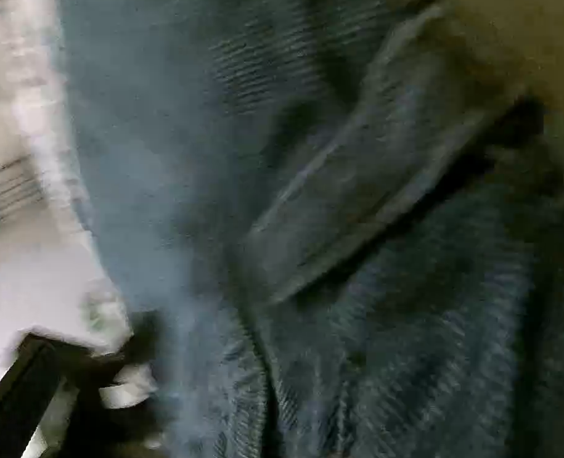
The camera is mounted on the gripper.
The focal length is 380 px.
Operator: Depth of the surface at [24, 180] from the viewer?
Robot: The depth is 197 cm.
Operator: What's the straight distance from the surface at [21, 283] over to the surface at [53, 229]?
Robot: Roughly 45 cm.
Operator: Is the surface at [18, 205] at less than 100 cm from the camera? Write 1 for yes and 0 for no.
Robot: 0
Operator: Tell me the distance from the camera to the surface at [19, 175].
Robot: Approximately 192 cm.
